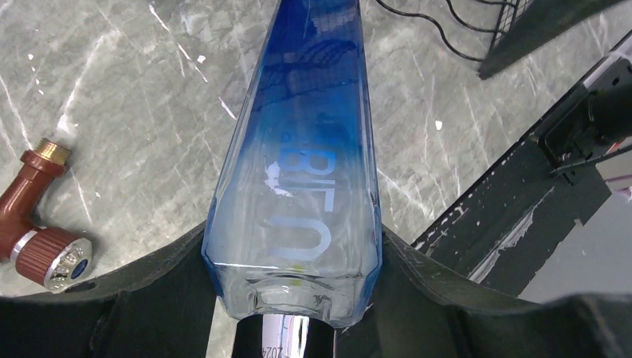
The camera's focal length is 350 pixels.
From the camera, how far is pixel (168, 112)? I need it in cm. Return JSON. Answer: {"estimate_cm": 29.0}
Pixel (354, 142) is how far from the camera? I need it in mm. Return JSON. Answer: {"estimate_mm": 147}
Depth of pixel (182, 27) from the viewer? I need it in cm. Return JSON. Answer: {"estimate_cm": 30.4}
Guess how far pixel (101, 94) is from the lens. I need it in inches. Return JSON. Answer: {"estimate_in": 10.9}
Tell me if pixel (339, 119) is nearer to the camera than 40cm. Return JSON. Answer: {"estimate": true}
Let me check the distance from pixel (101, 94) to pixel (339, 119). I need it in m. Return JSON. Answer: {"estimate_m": 0.226}
